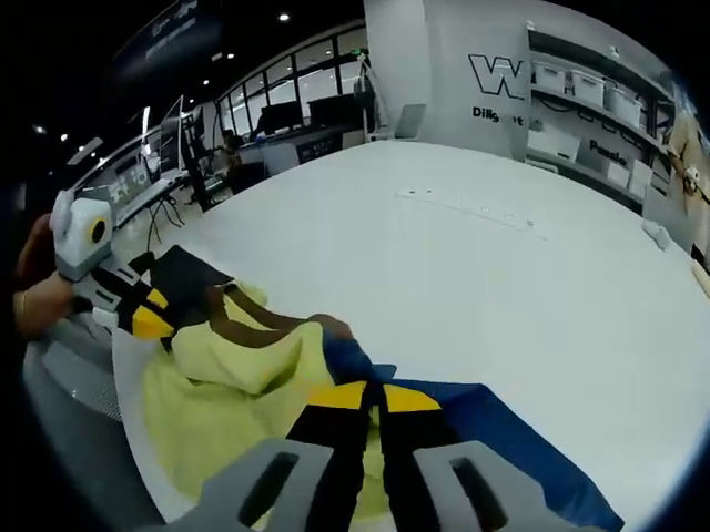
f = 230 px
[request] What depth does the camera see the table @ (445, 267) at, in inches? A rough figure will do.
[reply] The table @ (445, 267) sits about 10 inches away.
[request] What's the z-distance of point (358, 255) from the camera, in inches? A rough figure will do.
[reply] Close to 11 inches.
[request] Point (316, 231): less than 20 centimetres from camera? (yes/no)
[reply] No.
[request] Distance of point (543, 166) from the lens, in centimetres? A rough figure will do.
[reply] Somewhere near 121 centimetres.
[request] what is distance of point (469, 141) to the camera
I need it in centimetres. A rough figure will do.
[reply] I'd estimate 200 centimetres.
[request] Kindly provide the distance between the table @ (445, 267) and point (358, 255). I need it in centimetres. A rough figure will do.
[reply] Close to 10 centimetres.
